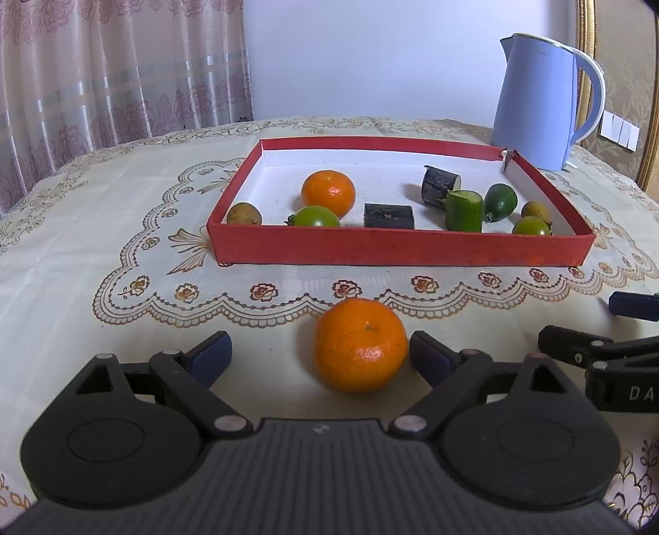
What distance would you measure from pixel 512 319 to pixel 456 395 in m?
0.13

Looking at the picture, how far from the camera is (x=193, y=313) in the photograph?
0.17 metres

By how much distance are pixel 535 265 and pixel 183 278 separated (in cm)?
26.3

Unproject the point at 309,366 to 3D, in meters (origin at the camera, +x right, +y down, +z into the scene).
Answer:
(-0.006, 0.052, 0.146)

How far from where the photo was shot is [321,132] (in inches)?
18.12

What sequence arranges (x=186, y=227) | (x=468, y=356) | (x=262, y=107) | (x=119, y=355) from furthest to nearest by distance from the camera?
(x=262, y=107) > (x=186, y=227) > (x=119, y=355) > (x=468, y=356)

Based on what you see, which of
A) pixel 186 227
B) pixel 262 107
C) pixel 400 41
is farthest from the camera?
pixel 262 107

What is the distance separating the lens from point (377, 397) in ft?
0.43

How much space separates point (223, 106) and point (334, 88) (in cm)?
44.8

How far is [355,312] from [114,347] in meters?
0.14

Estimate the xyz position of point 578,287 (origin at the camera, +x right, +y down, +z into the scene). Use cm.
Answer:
(20.7, 2.1, 18.3)

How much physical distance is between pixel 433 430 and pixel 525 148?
50.5 cm

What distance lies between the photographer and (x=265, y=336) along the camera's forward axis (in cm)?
16.1

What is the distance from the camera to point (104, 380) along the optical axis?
7.6 centimetres

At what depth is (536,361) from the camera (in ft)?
0.24

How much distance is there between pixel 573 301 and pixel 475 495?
0.21 m

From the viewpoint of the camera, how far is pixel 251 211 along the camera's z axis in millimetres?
218

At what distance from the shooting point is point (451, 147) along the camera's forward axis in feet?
1.06

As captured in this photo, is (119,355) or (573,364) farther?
(119,355)

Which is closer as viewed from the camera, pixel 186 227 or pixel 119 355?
pixel 119 355

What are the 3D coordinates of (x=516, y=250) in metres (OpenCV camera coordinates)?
(0.140, -0.007, 0.189)

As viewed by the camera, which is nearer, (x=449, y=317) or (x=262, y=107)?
(x=449, y=317)

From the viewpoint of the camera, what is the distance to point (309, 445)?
0.05m
